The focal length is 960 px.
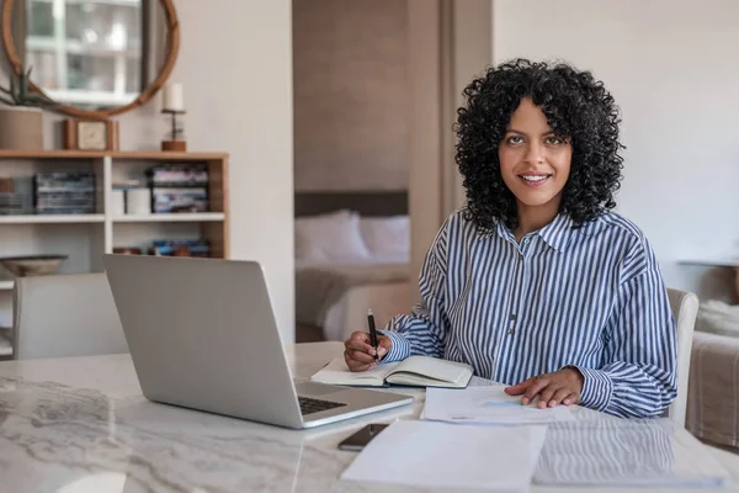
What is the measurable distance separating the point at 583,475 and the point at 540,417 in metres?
0.26

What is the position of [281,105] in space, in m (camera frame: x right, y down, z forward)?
(-0.36, -0.57, 3.91)

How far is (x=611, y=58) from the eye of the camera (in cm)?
412

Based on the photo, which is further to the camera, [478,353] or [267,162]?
[267,162]

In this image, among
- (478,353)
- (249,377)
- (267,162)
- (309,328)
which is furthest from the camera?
(309,328)

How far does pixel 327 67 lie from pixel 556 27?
317 cm

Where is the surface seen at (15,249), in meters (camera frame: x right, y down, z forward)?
(-1.32, 0.01, 3.59)

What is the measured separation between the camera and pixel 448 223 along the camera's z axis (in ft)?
6.23

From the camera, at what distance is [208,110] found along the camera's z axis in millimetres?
3814

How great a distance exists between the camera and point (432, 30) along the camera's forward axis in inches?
177

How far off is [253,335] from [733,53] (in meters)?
3.67

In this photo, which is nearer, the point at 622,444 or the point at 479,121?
the point at 622,444

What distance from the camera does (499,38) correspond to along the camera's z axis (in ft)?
13.1

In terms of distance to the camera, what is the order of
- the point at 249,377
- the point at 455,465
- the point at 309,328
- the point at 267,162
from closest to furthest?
the point at 455,465 < the point at 249,377 < the point at 267,162 < the point at 309,328

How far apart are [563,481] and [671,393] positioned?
0.63 m

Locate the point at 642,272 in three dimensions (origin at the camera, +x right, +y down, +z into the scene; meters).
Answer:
(0.45, 0.04, 1.59)

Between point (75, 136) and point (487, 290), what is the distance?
2.26 metres

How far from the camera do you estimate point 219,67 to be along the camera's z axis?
12.5 ft

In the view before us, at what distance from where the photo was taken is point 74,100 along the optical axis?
3600 millimetres

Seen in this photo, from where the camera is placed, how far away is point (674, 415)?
1634 mm

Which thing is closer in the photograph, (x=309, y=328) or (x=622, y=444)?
(x=622, y=444)

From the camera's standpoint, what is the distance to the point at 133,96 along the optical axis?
145 inches

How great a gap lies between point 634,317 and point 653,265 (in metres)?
0.10
